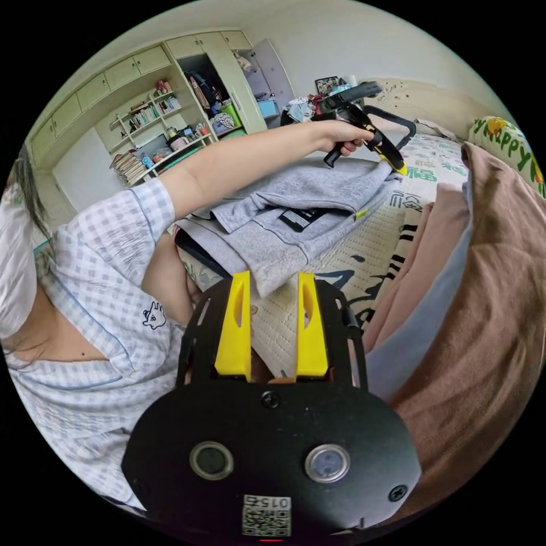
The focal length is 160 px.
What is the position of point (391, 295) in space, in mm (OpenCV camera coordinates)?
(129, 19, 150)

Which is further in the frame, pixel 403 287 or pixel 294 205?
pixel 294 205

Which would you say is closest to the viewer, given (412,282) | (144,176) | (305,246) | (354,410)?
(354,410)

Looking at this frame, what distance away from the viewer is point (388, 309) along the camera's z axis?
14.3 cm

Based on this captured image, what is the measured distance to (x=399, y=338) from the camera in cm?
10.5

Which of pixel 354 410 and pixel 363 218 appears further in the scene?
pixel 363 218

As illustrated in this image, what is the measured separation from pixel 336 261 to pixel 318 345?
17.6cm

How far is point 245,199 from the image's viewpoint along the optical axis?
0.30m

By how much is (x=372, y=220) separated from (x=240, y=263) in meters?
0.24

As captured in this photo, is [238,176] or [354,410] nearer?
[354,410]

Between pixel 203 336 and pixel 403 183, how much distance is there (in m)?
0.50

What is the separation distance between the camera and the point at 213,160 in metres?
0.22

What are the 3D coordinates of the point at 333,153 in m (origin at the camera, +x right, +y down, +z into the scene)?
(0.131, -0.279, 0.282)

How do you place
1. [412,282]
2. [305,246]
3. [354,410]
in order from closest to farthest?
[354,410] < [412,282] < [305,246]

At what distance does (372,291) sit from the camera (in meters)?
0.18

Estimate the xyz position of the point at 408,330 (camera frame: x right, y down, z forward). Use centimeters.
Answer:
(10.9, 4.2, 10.1)

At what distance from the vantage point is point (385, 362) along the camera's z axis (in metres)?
0.10

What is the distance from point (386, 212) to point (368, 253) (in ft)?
0.39

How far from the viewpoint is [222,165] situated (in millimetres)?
227

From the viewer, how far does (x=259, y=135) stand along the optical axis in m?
0.23

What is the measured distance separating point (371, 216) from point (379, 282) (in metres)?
0.14

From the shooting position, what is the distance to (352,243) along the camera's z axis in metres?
0.23

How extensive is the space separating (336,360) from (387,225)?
0.27 metres
